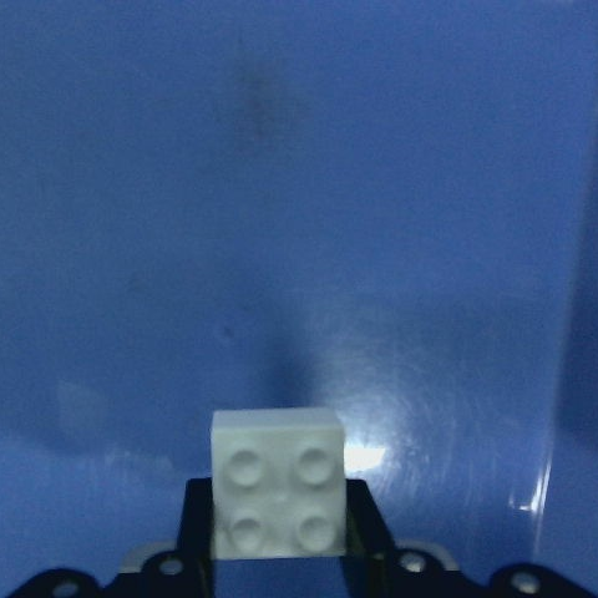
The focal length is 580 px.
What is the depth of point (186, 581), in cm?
10.7
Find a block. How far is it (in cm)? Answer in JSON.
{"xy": [277, 457], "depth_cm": 13.3}
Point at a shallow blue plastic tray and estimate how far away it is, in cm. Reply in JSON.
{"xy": [127, 218], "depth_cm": 16.6}
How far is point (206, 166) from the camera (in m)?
0.167
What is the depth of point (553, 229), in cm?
18.3
